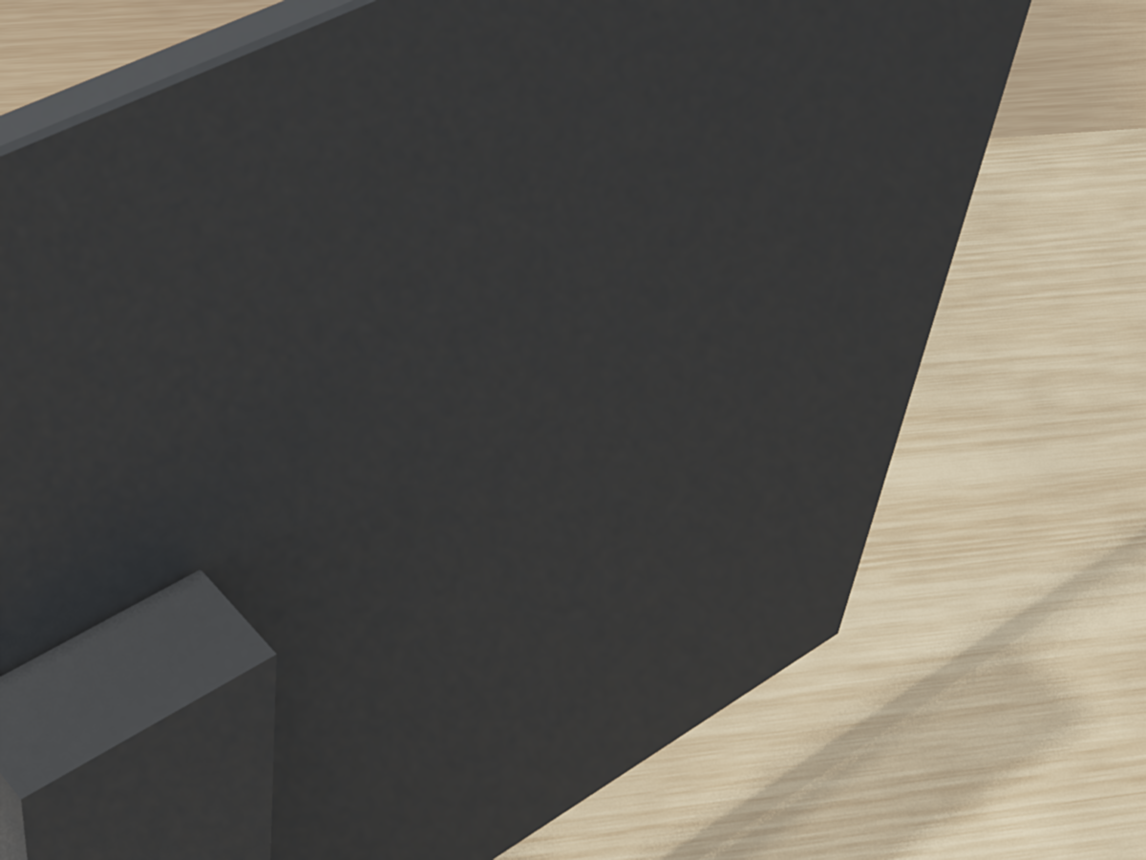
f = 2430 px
I'm checking: point 1002,355 further than 80 inches from the camera?
A: Yes B: No
B
How far back from the lens is point 337,74?
A: 16 inches B: 27 inches
A
Between point 914,724 and point 117,541, what's closest to the camera?
A: point 914,724 B: point 117,541
B
Need to know the nearer one: point 244,292 or point 755,479.
A: point 755,479 B: point 244,292
B
How far away from the viewer does point 621,782 sit?
A: 12 inches B: 19 inches C: 31 inches
C
